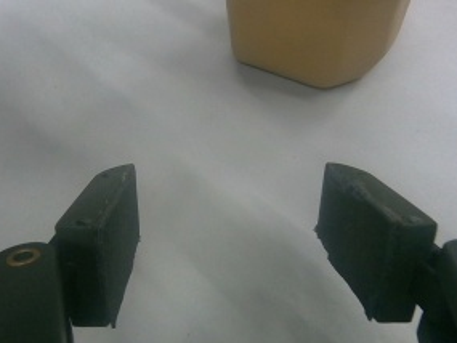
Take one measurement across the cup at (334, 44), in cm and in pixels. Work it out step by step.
Actual size ≈ 6.3 cm
Edge pixels: (231, 44), (392, 44)
Apparent size = 392 - 231 = 161 px
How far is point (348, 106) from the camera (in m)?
0.146
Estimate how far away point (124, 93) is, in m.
0.158
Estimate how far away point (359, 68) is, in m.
0.137
